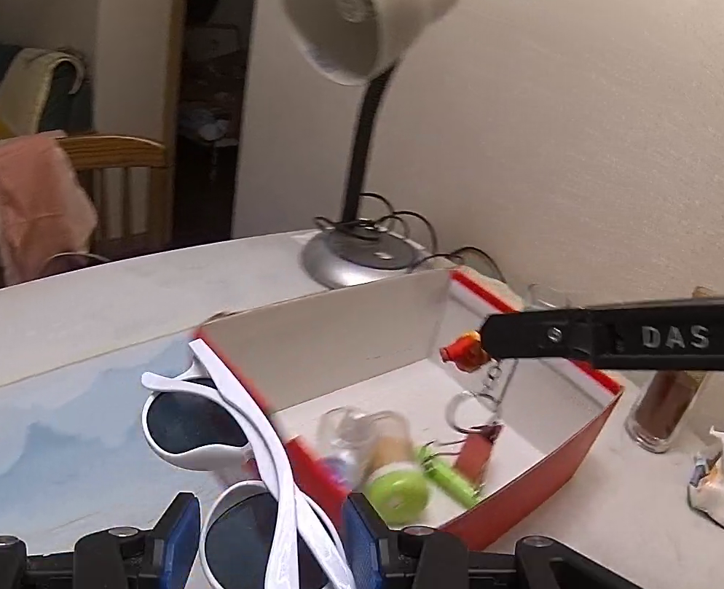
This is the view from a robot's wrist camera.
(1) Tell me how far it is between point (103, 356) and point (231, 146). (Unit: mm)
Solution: Best guess: 3228 mm.
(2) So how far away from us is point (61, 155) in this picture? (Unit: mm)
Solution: It's roughly 1010 mm from the lens.
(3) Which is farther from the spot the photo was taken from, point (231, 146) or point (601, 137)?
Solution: Point (231, 146) is deeper.
